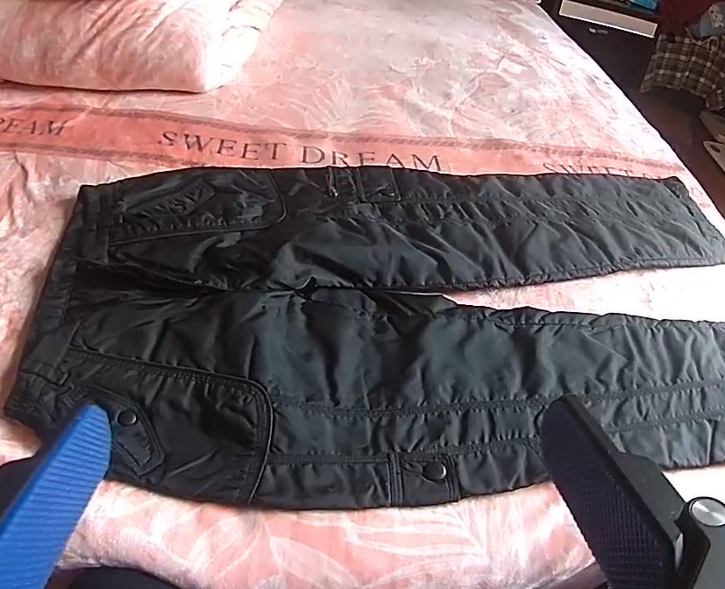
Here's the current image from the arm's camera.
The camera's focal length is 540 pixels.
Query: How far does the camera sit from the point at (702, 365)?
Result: Roughly 54.0 cm
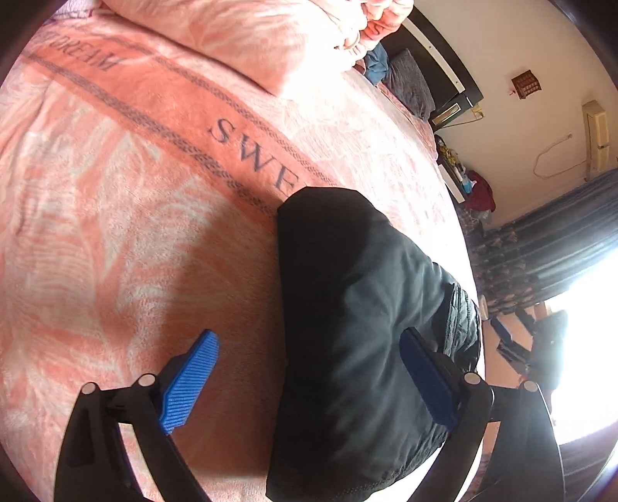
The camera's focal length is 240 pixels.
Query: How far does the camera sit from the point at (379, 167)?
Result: Roughly 37.3 cm
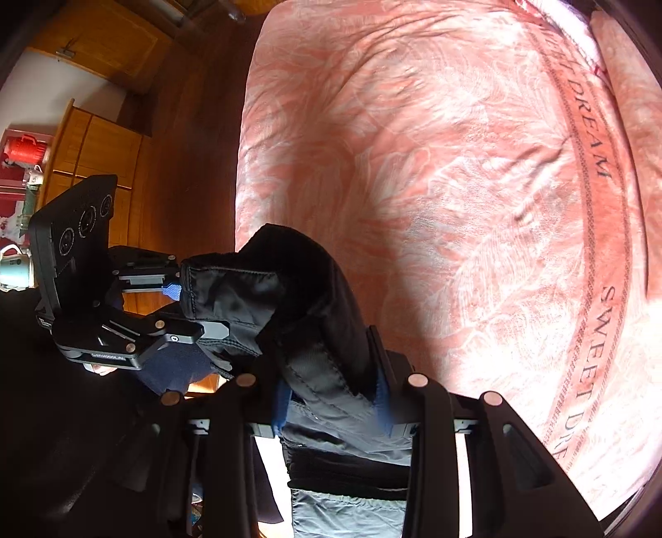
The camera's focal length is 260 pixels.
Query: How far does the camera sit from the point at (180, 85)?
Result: Roughly 106.3 cm
